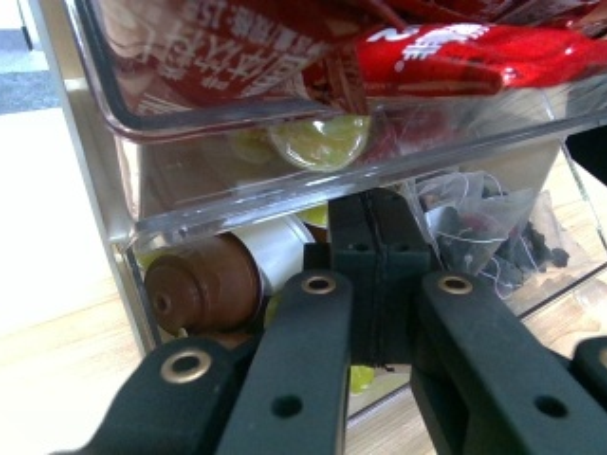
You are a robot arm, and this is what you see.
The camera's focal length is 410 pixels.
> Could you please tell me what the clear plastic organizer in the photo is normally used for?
It is normally used for storing small items and keeping them tidy.
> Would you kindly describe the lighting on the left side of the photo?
Very bright, partly overexposed
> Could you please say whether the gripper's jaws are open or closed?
Closed, or nearly so
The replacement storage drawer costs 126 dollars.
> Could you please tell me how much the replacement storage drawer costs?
126 dollars
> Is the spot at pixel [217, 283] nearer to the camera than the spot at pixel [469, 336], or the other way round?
the spot at pixel [469, 336]
